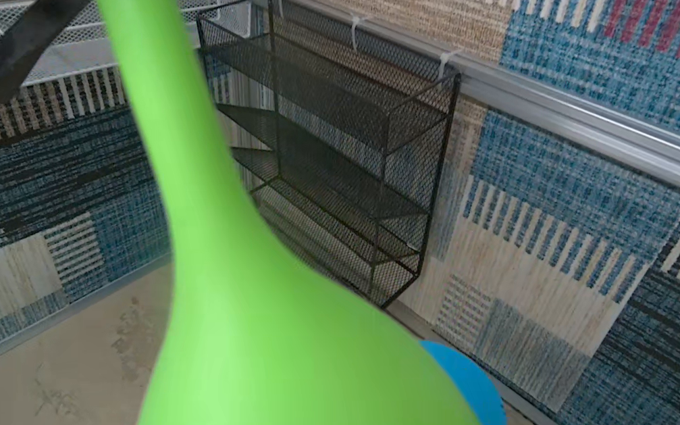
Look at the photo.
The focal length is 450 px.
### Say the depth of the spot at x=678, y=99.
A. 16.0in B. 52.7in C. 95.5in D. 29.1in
A

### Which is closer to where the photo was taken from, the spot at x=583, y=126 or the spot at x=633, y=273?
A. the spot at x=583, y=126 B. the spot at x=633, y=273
A

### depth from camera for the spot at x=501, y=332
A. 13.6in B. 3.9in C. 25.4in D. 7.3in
C

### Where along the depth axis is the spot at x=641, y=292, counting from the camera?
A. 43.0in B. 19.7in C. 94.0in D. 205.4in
B

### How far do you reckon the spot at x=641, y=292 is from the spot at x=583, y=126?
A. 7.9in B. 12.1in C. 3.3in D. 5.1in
A

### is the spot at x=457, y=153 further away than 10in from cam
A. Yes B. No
A

